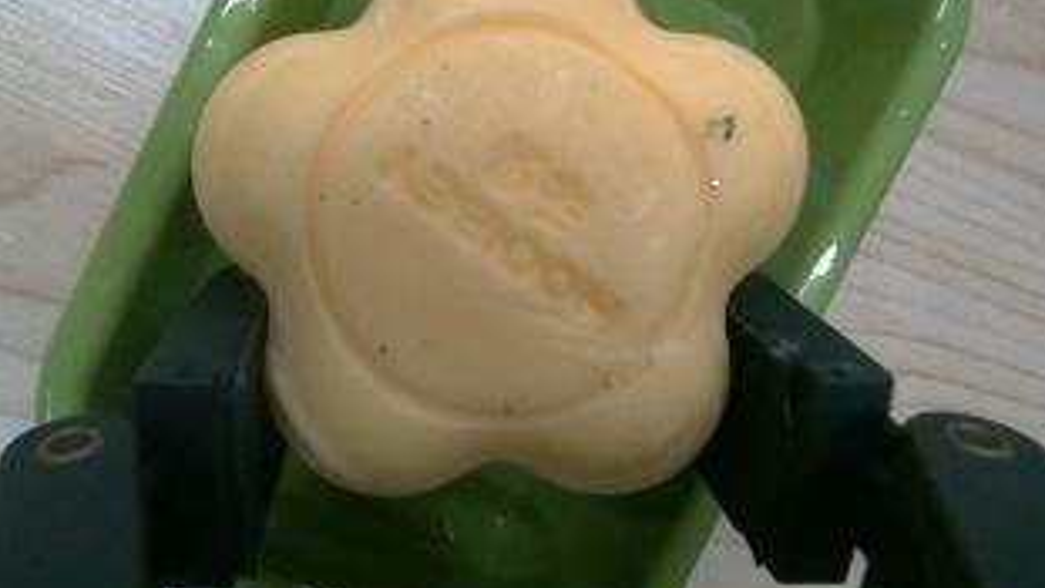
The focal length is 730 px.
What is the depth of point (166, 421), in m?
0.069
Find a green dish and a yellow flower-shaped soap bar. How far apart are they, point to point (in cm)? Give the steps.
Green dish: pixel (502, 579), depth ≈ 12.5 cm
Yellow flower-shaped soap bar: pixel (502, 166), depth ≈ 6.9 cm
Offset across the image ≈ 6.2 cm
Depth offset = 12.5 - 6.9 = 5.6 cm
Straight-line distance = √(offset across the image² + depth offset²) = √(6.2² + 5.6²) = 8.4 cm
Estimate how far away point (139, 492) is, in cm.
6.2
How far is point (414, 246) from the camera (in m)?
0.072
